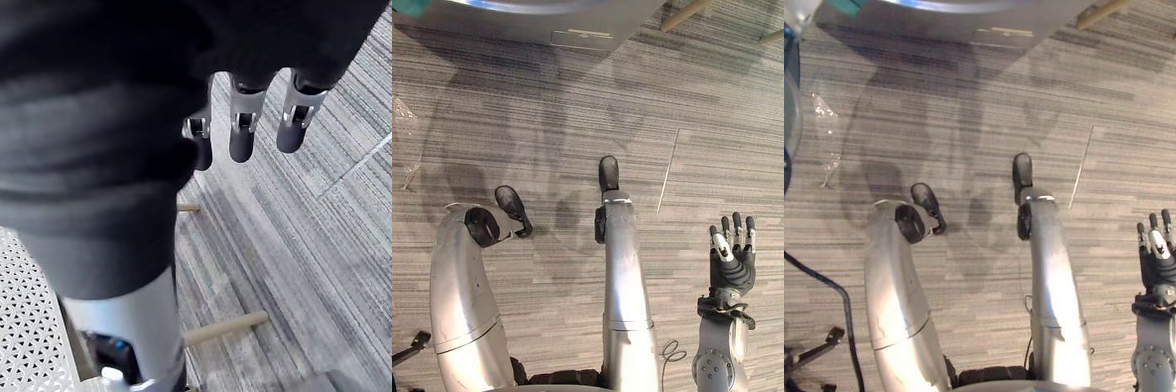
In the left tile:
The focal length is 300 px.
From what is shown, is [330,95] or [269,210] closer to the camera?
[330,95]

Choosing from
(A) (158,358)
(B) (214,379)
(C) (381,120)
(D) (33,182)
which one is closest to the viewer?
(D) (33,182)

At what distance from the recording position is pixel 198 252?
86.3cm

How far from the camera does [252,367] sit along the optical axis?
70.6 cm

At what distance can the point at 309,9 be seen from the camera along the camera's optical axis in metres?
0.060

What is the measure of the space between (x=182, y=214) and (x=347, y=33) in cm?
85.7

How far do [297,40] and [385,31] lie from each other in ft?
1.768

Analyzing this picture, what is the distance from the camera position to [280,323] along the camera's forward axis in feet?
2.089

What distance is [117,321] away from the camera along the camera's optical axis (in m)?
0.060

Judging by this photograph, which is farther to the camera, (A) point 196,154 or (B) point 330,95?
(B) point 330,95

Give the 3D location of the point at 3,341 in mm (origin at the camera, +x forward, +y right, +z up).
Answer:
(373, -224, -171)

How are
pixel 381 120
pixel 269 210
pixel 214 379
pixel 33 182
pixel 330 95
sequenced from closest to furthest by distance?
pixel 33 182 → pixel 381 120 → pixel 330 95 → pixel 269 210 → pixel 214 379

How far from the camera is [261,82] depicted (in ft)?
0.400

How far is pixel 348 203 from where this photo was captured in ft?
1.687

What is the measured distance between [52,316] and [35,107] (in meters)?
0.448

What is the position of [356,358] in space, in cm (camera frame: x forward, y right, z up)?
(50.4, 28.6, -28.9)

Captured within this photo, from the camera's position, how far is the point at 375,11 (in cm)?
6.4

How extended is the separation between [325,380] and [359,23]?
0.621m

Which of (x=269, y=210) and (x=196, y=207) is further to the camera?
(x=196, y=207)

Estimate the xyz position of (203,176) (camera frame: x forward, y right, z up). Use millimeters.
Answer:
(834, 24, 56)

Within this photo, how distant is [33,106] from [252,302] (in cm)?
72.6

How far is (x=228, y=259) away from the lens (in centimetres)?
76.6

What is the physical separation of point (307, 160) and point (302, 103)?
0.482 meters
